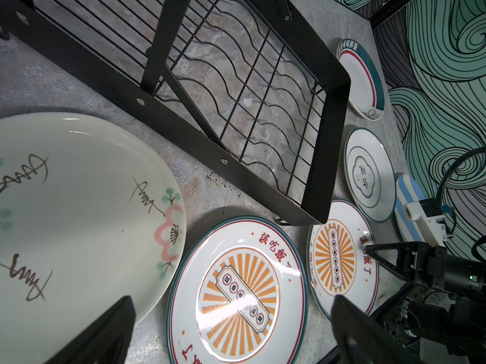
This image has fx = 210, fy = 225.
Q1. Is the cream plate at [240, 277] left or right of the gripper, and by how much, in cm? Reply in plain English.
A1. Lining my fingers up with the cream plate at [240, 277] takes a sideways move of 1.1 centimeters right.

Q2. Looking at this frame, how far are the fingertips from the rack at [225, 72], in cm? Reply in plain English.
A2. The gap from the gripper tips to the rack at [225, 72] is around 30.1 centimeters.

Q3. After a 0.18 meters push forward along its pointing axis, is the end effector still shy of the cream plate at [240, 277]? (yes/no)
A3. no

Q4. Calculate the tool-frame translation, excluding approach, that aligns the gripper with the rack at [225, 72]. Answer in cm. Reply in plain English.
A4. To center the rack at [225, 72] on the tool axis, the gripper moves 0.7 centimeters left and 9.4 centimeters up.

